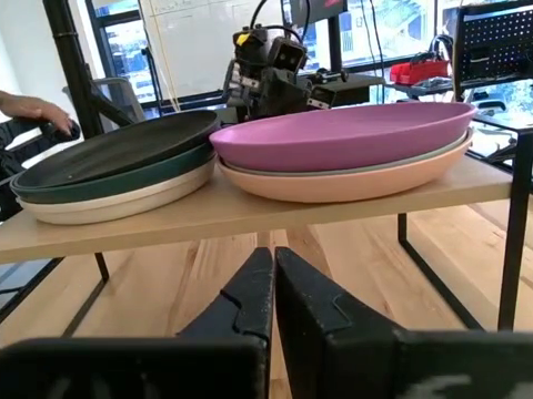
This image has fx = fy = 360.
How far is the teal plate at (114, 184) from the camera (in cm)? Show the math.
Real span ≈ 15.7 cm
Opposite edges: (16, 193), (206, 162)
Span in the image = sqrt((206 - 16)^2 + (193 - 162)^2) = 193 px
Distance from the camera = focal length * real span / span in the image = 360 * 15.7 / 193 = 29.3 cm
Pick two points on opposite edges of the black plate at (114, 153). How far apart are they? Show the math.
Real span ≈ 19.1 cm
Opposite edges: (17, 185), (218, 118)
Span in the image = sqrt((218 - 17)^2 + (185 - 118)^2) = 212 px
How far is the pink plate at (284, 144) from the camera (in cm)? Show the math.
Real span ≈ 16.1 cm
Opposite edges: (218, 152), (468, 124)
Span in the image = sqrt((468 - 218)^2 + (152 - 124)^2) = 252 px
Distance from the camera = focal length * real span / span in the image = 360 * 16.1 / 252 = 23.0 cm
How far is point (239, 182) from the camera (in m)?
0.262
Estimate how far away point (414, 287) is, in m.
0.379
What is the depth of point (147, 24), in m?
3.258
